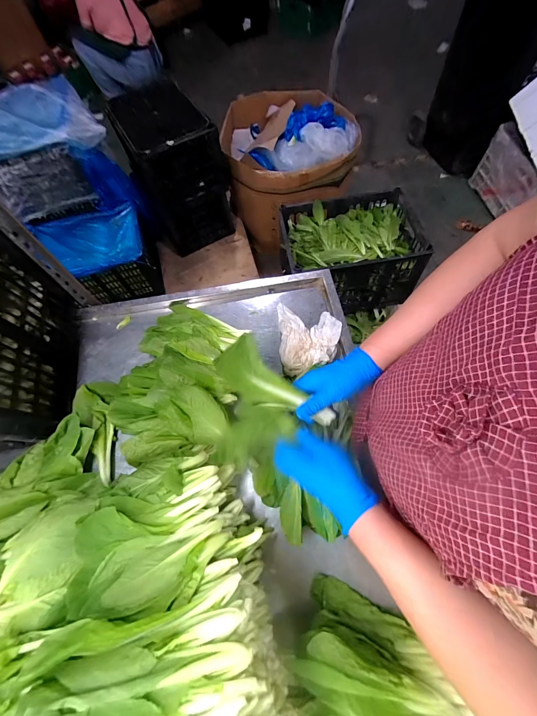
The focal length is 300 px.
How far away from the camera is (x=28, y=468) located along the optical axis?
47.3 cm

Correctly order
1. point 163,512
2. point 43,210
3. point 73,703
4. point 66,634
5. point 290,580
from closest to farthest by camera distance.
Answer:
point 73,703, point 66,634, point 163,512, point 290,580, point 43,210

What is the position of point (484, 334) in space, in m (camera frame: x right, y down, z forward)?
(0.168, -0.018, 0.230)

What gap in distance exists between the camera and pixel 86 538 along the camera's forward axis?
364 millimetres

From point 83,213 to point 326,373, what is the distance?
1.285 metres

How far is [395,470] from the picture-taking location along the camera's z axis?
11.72 inches

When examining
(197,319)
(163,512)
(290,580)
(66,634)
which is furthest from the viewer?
(197,319)

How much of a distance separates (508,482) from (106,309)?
687 millimetres

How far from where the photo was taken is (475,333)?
0.785 feet

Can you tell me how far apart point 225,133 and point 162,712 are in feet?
5.602

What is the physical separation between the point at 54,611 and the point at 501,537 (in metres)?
0.430

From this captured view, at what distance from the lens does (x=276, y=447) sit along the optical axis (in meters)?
0.412

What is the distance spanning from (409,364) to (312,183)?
3.960 ft

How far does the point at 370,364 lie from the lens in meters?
0.408

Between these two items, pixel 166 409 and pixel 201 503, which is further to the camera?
pixel 166 409

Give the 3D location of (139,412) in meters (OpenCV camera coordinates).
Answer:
(-0.224, 0.095, 0.511)

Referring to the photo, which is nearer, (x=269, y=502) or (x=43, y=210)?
(x=269, y=502)

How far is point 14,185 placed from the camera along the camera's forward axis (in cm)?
102.0

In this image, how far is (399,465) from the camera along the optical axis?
0.295 meters

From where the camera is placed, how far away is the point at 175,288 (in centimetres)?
138.0

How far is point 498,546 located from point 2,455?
0.715 meters

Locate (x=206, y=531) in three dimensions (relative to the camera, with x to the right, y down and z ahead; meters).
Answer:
(-0.077, 0.216, 0.368)

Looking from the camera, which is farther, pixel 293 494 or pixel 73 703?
pixel 293 494
